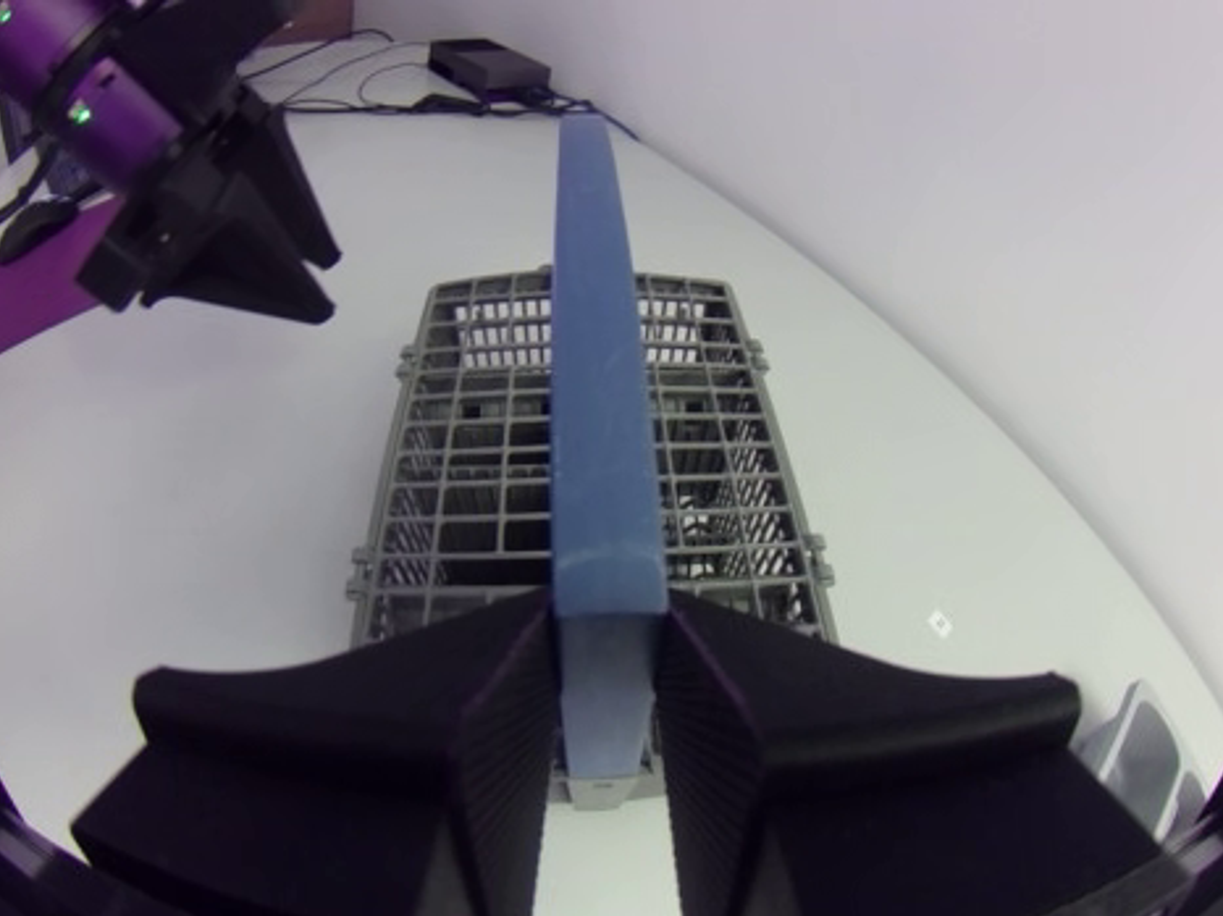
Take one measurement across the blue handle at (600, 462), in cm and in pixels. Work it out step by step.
Real span ≈ 1.7 cm
Opposite edges: (553, 463), (655, 462)
Span in pixels = sqrt((655 - 553)^2 + (463 - 462)^2) = 102 px
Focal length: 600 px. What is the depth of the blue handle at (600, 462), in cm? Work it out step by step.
Distance from the camera = focal length * real span / span in pixels = 600 * 1.7 / 102 = 10.0 cm
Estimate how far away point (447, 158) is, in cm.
63.4
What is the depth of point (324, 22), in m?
1.37
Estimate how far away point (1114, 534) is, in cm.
44.0
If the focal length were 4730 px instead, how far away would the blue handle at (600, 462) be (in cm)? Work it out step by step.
Distance from the camera = focal length * real span / span in pixels = 4730 * 1.7 / 102 = 78.8 cm
